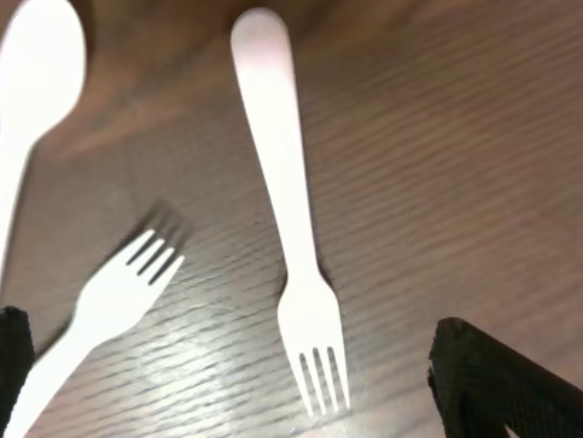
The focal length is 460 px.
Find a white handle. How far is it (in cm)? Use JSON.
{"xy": [262, 49], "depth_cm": 18.0}
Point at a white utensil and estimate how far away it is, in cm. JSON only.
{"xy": [40, 61], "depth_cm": 18.5}
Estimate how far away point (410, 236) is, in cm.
18.8
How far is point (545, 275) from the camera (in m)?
0.188
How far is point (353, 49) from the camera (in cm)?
18.0
